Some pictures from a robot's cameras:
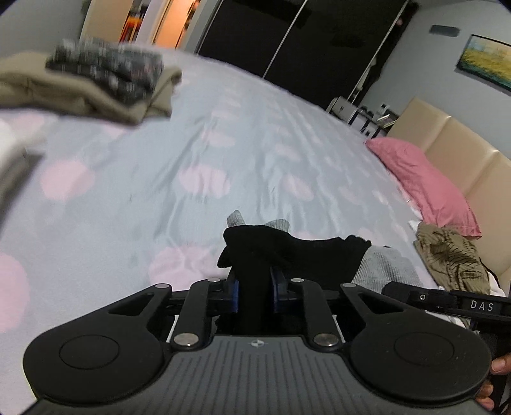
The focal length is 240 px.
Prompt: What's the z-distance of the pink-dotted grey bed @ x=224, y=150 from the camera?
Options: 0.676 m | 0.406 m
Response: 0.406 m

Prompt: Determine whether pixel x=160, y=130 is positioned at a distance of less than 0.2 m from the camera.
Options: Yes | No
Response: No

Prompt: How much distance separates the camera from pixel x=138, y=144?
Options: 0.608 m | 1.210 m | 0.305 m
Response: 0.305 m

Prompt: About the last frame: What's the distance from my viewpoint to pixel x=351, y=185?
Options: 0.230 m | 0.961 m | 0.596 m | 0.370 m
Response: 0.596 m

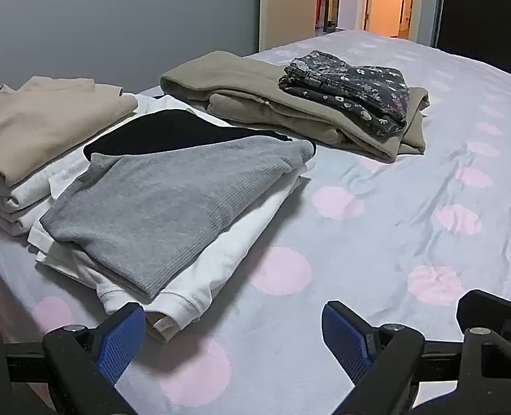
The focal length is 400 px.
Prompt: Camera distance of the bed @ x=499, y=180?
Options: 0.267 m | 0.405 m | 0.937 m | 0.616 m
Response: 0.616 m

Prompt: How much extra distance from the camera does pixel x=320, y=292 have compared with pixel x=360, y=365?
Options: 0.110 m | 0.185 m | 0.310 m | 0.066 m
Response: 0.310 m

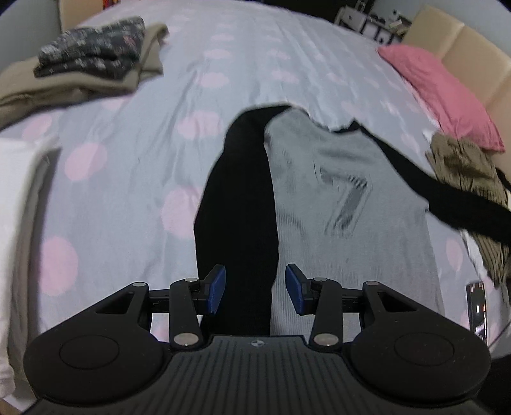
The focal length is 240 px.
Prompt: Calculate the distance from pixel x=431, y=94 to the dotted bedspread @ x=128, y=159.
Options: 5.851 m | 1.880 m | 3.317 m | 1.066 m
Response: 1.066 m

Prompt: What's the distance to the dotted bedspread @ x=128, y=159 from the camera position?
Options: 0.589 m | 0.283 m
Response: 0.283 m

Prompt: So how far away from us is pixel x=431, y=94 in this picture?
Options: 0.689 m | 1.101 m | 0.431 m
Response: 0.689 m

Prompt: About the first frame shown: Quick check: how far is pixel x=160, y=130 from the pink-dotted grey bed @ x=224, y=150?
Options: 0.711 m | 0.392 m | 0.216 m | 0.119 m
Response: 0.119 m

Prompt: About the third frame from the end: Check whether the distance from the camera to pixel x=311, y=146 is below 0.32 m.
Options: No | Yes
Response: No

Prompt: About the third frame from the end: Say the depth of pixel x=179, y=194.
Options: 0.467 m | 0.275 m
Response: 0.275 m

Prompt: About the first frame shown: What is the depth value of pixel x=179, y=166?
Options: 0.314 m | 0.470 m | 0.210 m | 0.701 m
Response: 0.314 m

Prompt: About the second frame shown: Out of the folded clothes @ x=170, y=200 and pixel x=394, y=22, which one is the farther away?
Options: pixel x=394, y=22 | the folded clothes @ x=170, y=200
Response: pixel x=394, y=22

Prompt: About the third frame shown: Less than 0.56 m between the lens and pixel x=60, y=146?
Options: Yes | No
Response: Yes

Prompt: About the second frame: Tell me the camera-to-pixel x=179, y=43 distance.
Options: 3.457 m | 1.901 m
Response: 1.901 m

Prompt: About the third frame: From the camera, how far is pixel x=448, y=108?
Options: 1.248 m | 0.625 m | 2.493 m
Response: 0.625 m

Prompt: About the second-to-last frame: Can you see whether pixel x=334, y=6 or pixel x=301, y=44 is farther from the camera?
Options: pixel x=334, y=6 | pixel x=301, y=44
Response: pixel x=334, y=6

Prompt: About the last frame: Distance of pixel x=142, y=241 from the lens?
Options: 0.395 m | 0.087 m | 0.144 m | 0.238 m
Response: 0.238 m

